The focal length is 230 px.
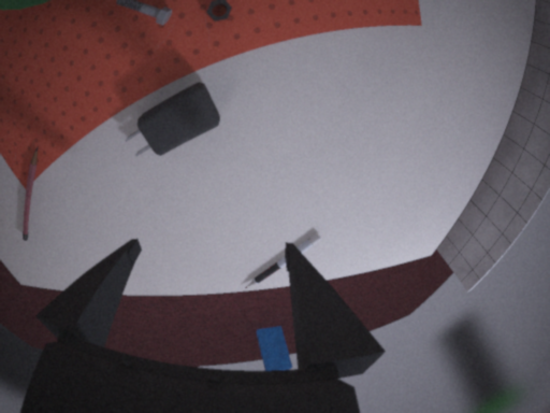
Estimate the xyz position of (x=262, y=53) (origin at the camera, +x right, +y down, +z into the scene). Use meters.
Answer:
(-0.008, -0.096, 0.122)

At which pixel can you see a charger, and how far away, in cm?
[177,119], 11.8 cm

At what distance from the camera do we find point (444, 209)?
29.1 cm

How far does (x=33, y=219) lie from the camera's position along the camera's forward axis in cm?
14.1

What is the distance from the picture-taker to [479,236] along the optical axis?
31.6cm

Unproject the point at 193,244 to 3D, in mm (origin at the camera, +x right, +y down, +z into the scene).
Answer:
(-79, 37, 212)

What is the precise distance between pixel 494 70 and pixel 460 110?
9.0 centimetres

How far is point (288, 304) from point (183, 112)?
2303mm

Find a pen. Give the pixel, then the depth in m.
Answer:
(281, 261), 0.252 m

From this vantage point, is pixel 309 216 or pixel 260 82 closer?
pixel 260 82

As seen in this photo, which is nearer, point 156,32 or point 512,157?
point 156,32

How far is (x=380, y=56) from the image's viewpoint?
0.443ft

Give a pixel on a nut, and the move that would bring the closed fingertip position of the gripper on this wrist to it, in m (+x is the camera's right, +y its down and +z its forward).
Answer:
[218,3], offset (0.010, -0.139, -0.045)

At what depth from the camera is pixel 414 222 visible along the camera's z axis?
28.6 centimetres

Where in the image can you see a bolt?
(147,10)

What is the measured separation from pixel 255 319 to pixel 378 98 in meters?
2.470

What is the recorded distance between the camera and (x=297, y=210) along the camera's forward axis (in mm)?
215

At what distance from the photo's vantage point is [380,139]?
0.184 metres

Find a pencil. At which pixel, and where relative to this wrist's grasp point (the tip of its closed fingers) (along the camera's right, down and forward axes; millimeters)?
(28,194), offset (-175, -36, -19)

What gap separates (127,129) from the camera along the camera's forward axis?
12.9 cm

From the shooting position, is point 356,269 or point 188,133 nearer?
point 188,133

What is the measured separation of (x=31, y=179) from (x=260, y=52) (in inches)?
8.18
